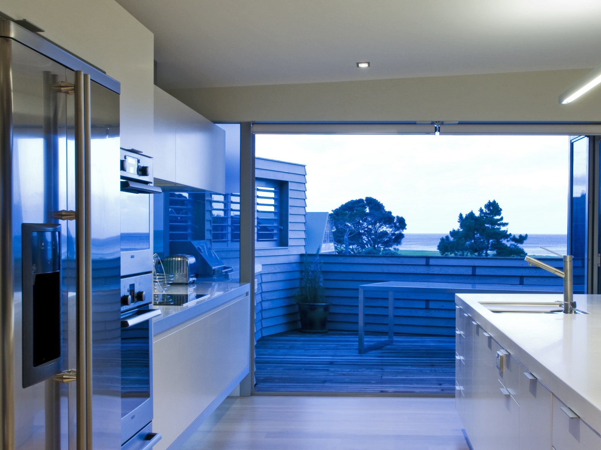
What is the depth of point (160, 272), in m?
3.86
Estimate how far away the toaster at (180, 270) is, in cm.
400.8
